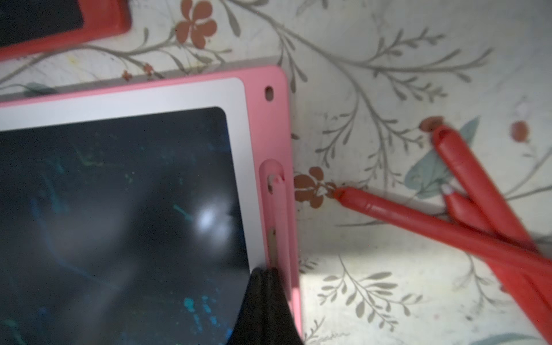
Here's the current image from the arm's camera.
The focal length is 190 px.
When the pink-framed writing tablet at [266, 119] and the flower-patterned desk at [388, 284] are compared by distance to the camera, the closer is the pink-framed writing tablet.
When the point at [408, 81] and the point at [99, 215] are compared by distance to the camera, the closer is the point at [408, 81].
The depth at the slim pink stylus at [279, 215] is 8.4 centimetres.
The distance between the lens and the point at [81, 74] is 7.9 centimetres.
Measured point to point, the pink-framed writing tablet at [266, 119] and the flower-patterned desk at [388, 284] are 9.6 centimetres apart.
